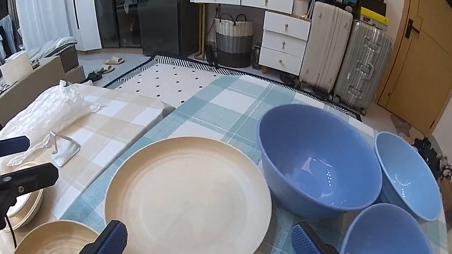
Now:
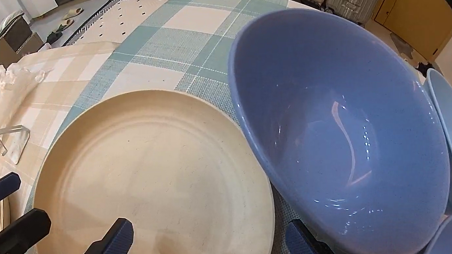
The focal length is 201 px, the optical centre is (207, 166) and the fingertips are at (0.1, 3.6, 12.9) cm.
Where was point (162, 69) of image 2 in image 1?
[209, 129]
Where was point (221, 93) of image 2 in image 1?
[247, 150]
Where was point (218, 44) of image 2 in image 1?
[246, 121]
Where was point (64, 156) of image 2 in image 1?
[131, 170]
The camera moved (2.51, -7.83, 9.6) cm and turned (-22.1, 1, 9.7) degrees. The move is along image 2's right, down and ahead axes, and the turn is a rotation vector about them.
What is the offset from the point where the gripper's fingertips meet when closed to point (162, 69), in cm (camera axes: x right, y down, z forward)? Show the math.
In image 1: (209, 129)
Lens distortion: too large to triangulate
Estimated depth ≈ 18.6 cm
Right of the camera ≈ -4.7 cm
Down from the camera ≈ -10.1 cm
From the fingertips = (right, down, depth) - fingertips = (-4.7, -10.1, 18.6) - (0.1, 3.6, 12.9) = (-4.8, -13.7, 5.7) cm
Would closing now pinch that exact spot? no
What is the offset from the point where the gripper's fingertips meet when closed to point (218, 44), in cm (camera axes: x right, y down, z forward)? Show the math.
In image 1: (246, 121)
Lens distortion: too large to triangulate
Estimated depth ≈ 19.4 cm
Right of the camera ≈ 1.2 cm
Down from the camera ≈ -13.7 cm
From the fingertips = (right, down, depth) - fingertips = (1.2, -13.7, 19.4) - (0.1, 3.6, 12.9) = (1.1, -17.3, 6.5) cm
Would closing now pinch that exact spot? no
